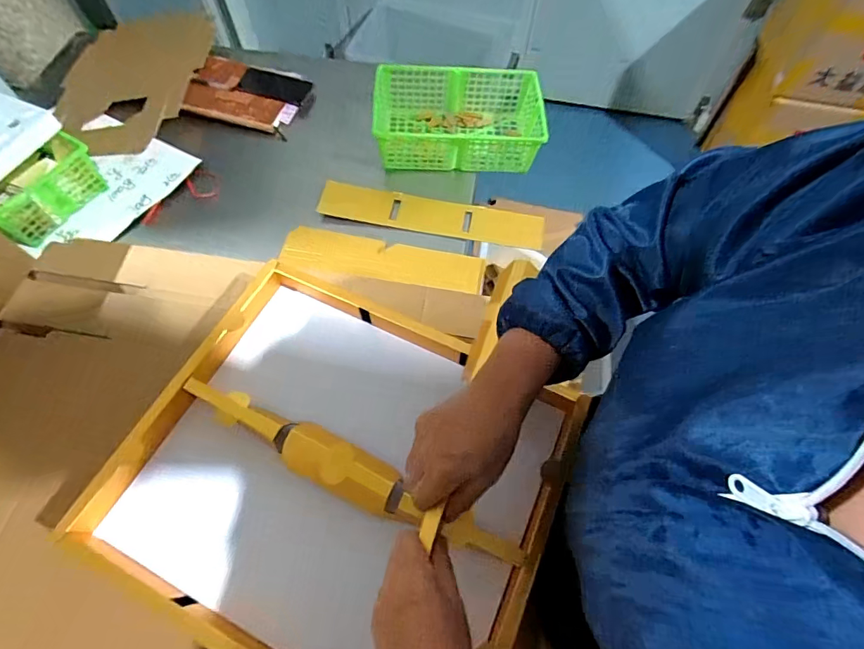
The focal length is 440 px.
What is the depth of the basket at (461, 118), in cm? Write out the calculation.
Edge pixels: (372, 118), (547, 121)
Physical size ≈ 36.7 cm
Size in the image = √((547 − 372)² + (121 − 118)²) = 175 px
Distance from the camera = focal length × physical size ÷ size in the image = 440 × 36.7 ÷ 175 = 92.3 cm
